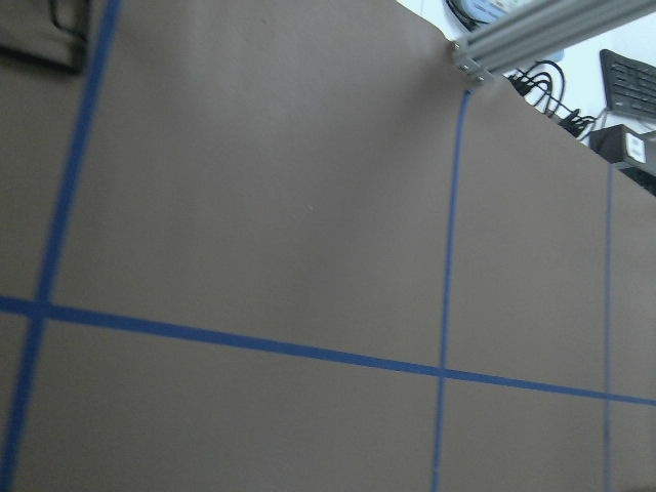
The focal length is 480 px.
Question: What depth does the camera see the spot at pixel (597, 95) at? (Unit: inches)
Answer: approximately 42 in

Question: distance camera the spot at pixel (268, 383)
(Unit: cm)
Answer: approximately 41 cm

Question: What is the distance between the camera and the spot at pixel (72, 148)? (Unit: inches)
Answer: approximately 13 in

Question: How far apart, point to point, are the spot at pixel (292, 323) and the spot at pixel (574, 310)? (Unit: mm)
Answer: approximately 503 mm

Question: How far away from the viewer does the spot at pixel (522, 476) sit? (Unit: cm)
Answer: approximately 61 cm

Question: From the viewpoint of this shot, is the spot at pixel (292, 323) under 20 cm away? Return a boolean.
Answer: false

